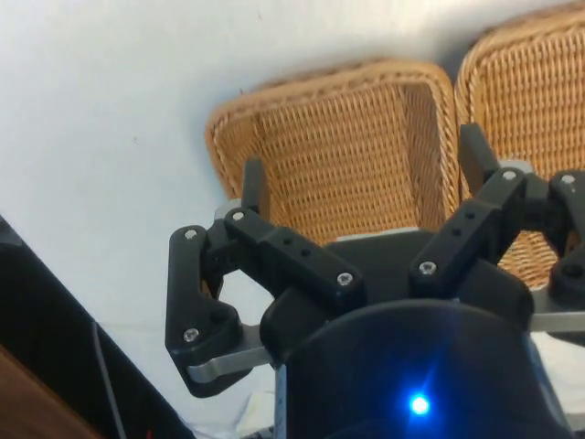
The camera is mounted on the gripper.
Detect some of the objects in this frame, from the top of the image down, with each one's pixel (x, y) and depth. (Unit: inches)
brown wicker basket: [523, 81]; 18.5 in
brown wicker basket: [370, 146]; 20.5 in

